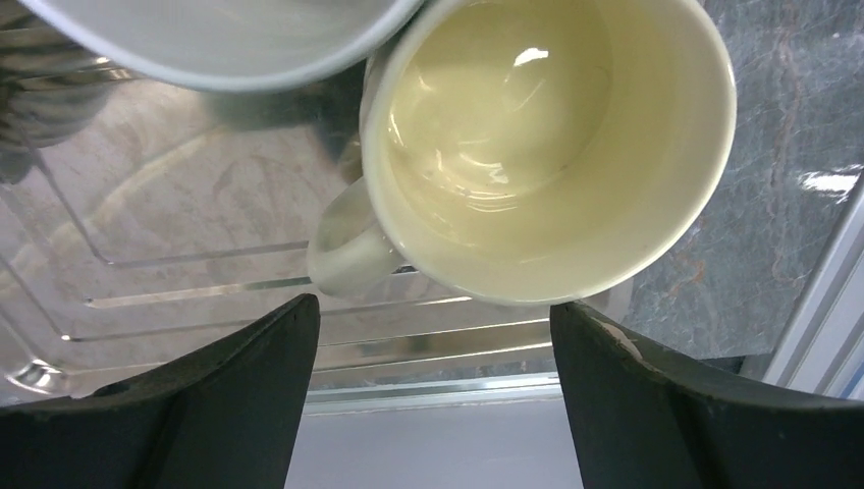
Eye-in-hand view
left or right for the cream-yellow cup located at 550,143
right
How far away along the pointing direction is the cream-yellow cup located at 550,143 from the gripper fingertips, in cm? Digits only.
7.4
